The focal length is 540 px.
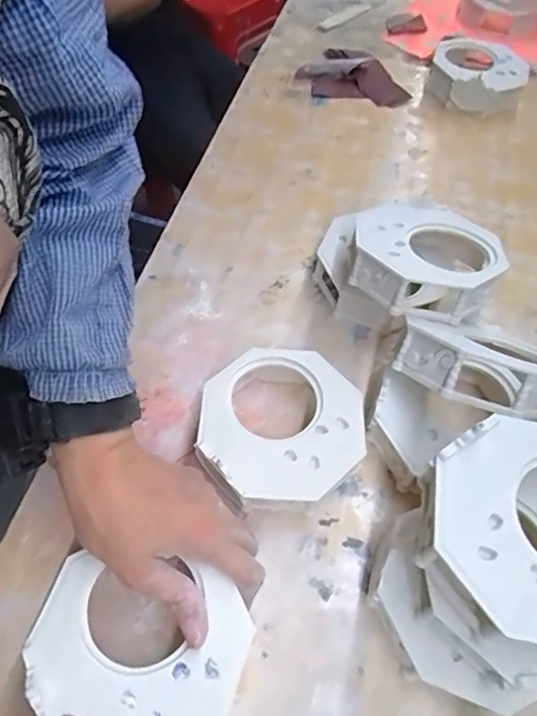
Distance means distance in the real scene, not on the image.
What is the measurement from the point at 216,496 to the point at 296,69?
22.06 inches

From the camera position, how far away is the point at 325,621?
344mm

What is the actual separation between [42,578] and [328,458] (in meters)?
0.204

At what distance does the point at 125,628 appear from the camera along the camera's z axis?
1.089 ft

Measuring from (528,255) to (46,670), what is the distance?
531mm

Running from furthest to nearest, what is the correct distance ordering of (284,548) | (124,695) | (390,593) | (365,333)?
1. (365,333)
2. (284,548)
3. (390,593)
4. (124,695)

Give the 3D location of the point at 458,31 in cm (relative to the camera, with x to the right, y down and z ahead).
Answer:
(26.1, -44.9, 73.6)

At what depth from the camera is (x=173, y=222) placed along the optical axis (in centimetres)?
52.2

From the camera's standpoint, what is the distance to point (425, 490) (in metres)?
0.317

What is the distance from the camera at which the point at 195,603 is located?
298mm

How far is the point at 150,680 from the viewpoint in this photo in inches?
11.30

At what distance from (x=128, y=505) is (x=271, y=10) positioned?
54.79 inches

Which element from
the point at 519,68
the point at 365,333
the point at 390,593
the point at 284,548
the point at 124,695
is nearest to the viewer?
the point at 124,695

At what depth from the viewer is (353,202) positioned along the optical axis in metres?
0.542

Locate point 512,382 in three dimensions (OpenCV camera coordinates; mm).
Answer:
(186, 18, 407)

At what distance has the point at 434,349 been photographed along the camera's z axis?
0.365m

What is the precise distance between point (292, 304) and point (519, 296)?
21.6 cm

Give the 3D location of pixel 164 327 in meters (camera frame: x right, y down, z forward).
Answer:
(-0.090, -0.026, 0.462)

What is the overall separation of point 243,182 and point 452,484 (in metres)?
0.396

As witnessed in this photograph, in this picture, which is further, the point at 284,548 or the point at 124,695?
the point at 284,548

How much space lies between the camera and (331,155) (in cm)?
59.3

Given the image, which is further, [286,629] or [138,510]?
[286,629]
